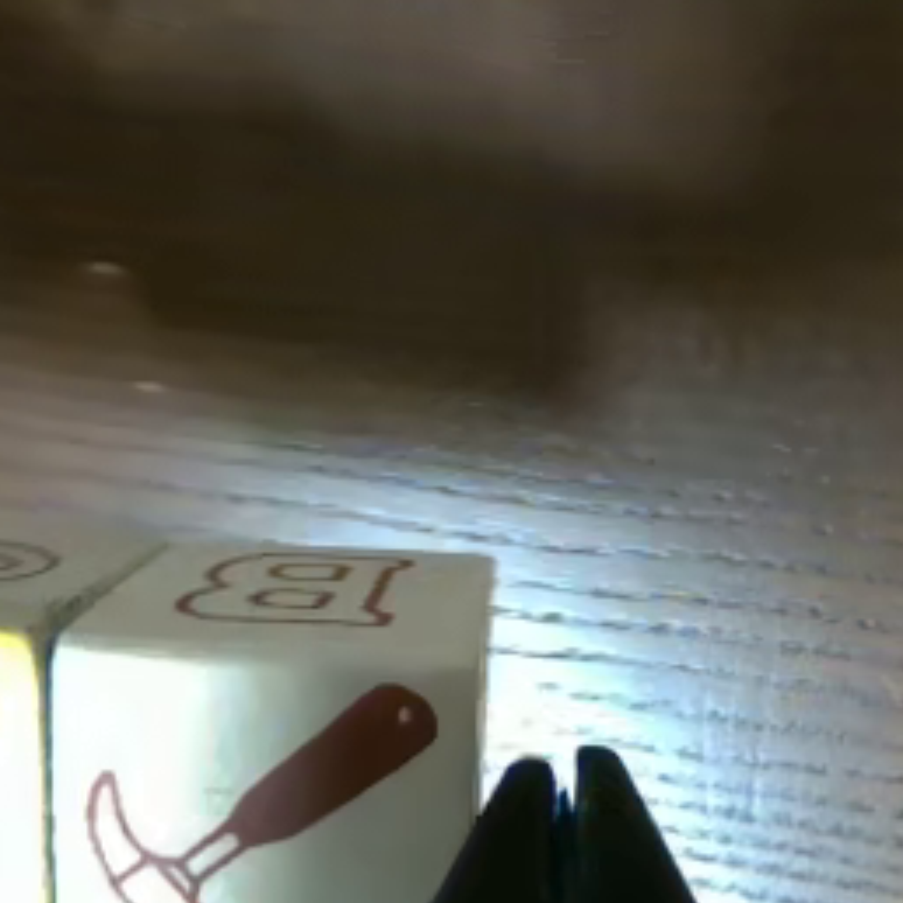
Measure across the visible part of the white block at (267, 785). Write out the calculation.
Actual span ≈ 3.1 cm
Edges: (54, 773), (477, 797)
Span in pixels = √((477 - 54)² + (797 - 773)²) = 424 px
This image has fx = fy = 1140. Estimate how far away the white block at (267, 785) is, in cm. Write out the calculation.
Depth = focal length · actual span / span in pixels = 1140 · 3.1 / 424 = 8.3 cm
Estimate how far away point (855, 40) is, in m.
0.136
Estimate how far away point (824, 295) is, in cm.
14.1
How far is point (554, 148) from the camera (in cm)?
14.3
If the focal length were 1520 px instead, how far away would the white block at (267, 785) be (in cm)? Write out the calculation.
Depth = focal length · actual span / span in pixels = 1520 · 3.1 / 424 = 11.1 cm
